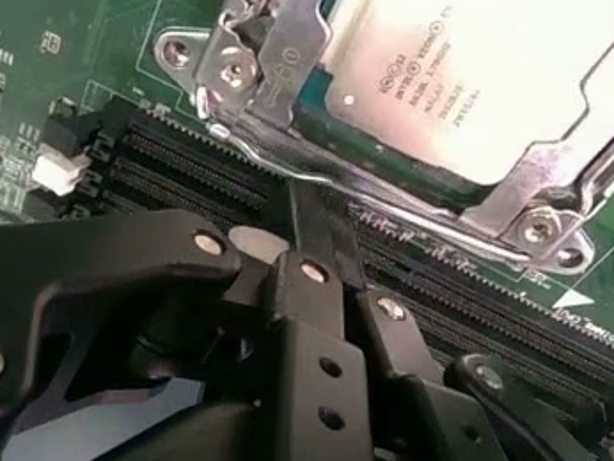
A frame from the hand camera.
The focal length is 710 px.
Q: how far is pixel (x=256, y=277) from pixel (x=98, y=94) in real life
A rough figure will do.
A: 6 cm
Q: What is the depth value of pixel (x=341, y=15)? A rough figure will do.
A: 13 cm
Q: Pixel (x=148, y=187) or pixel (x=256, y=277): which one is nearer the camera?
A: pixel (x=256, y=277)
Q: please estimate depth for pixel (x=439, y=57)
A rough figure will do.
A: 13 cm
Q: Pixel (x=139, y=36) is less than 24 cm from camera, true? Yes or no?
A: yes
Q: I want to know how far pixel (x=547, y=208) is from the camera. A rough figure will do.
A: 15 cm
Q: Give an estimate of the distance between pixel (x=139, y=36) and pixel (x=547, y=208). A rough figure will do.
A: 9 cm
